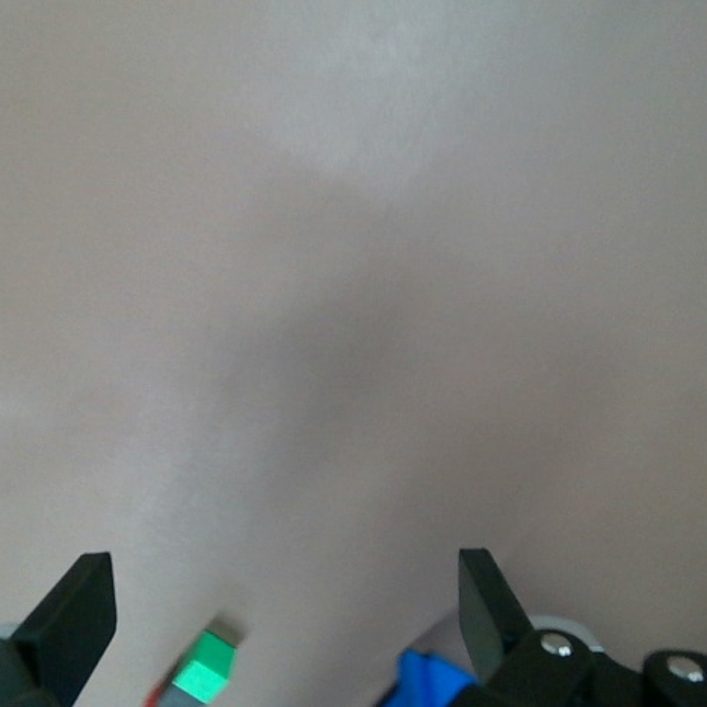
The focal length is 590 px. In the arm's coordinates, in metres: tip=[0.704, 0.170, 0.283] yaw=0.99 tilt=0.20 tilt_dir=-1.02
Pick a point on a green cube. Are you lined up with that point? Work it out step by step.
Green cube: at (203, 676)
Spot straight below the gripper: (339, 315)
Gap right in the image ≈ -0.117 m
Gap up in the image ≈ -0.320 m
Image right, in the arm's axes = (cos(yaw), sin(yaw)) = (cos(0.99), sin(0.99)) = (0.549, 0.836)
Image up, in the arm's axes = (-sin(yaw), cos(yaw)) = (-0.836, 0.549)
Move = gap right · image right + gap up · image up = -0.117 · (0.549, 0.836) + (-0.320) · (-0.836, 0.549) = (0.203, -0.273) m
Goal = tip + move = (0.704, 0.170) + (0.203, -0.273) = (0.907, -0.103) m
Length of the move = √(0.203² + (-0.273)²) = 0.340 m
Lined up (within 0.02 m)? 0.340 ≥ 0.02, so no
